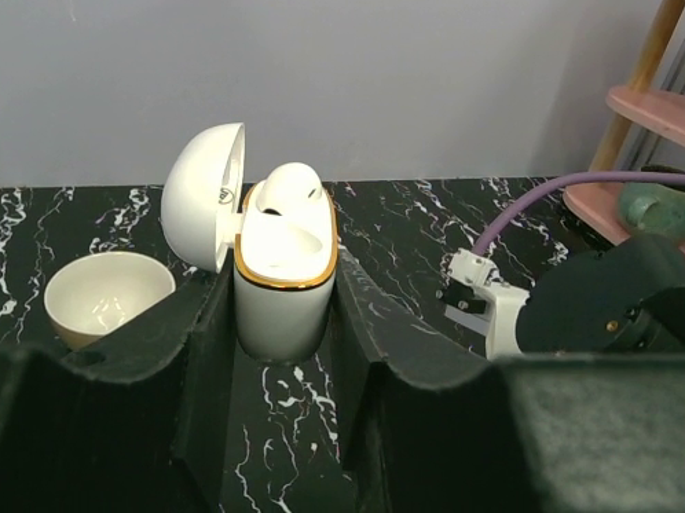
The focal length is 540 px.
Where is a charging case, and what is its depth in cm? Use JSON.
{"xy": [285, 252], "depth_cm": 11.3}
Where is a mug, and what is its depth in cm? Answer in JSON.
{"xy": [674, 211], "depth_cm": 70.3}
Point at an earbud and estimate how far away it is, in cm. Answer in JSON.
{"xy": [292, 186], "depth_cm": 13.1}
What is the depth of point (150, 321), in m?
0.090
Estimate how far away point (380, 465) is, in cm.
6.2
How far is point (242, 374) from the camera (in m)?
0.504
